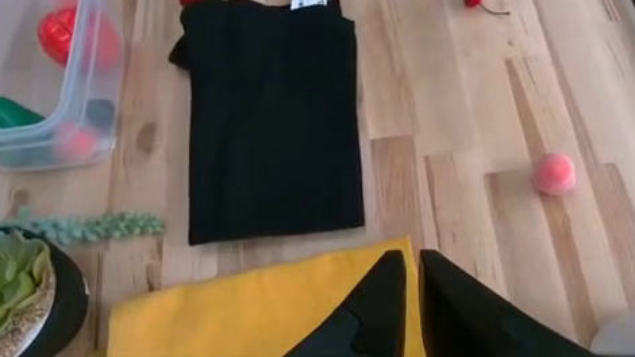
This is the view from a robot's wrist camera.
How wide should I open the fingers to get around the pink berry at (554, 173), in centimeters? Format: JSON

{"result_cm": 3.0}

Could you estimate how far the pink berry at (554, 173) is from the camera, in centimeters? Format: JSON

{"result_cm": 34.0}

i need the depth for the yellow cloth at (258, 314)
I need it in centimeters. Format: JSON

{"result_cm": 32.2}

